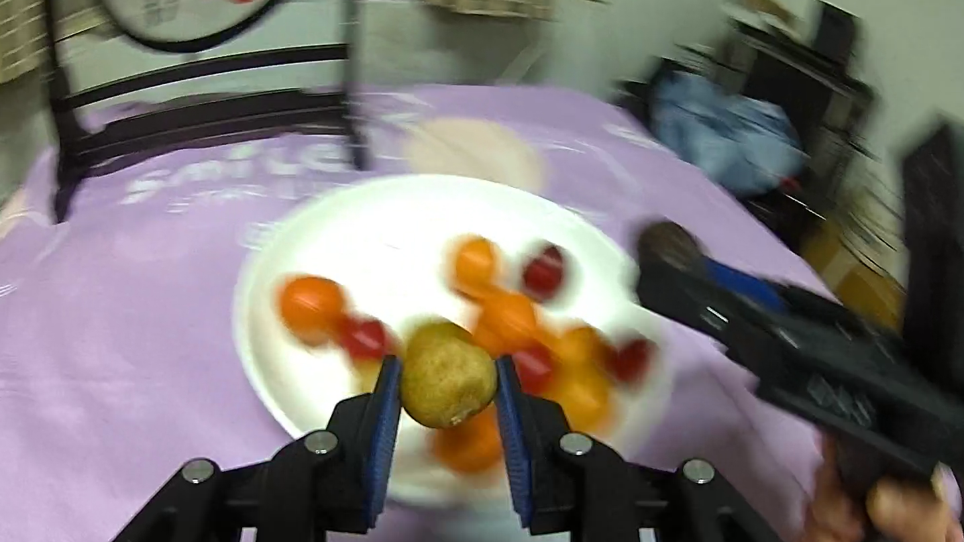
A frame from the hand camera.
**Question:** From where this photo was taken, how far away is the orange at <473, 262> (mm)?
**Answer:** 255 millimeters

**Question:** Jaw opening for the orange at <473, 262> (mm)?
**Answer:** 31 millimeters

**Question:** How far into the scene is the plate at <380, 238>, counting from the camera (mm)?
**Answer:** 305 millimeters

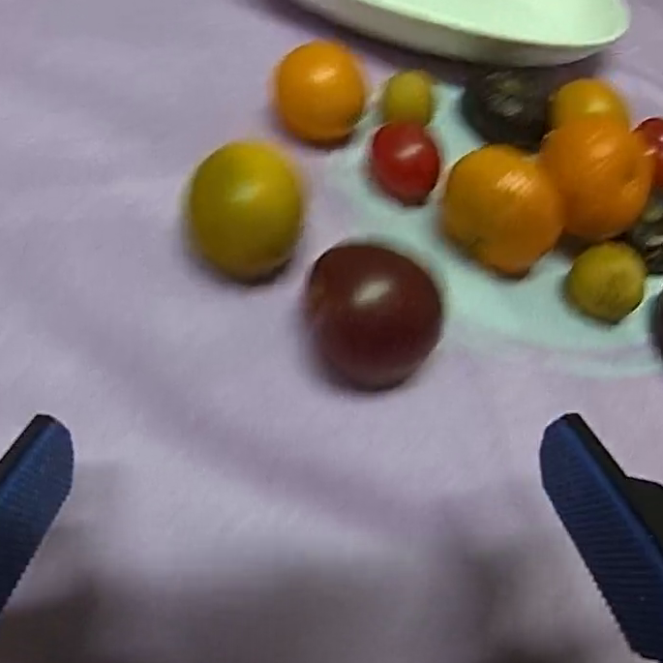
**Question:** From where this photo was taken, how far away is the purple cloth at <307, 638> (mm)?
**Answer:** 115 millimeters

**Question:** Jaw opening for the wrinkled dark fruit at <372, 306> (mm)?
**Answer:** 36 millimeters

**Question:** How far into the scene is the orange at <500, 210>, counting from the camera (mm)?
**Answer:** 181 millimeters

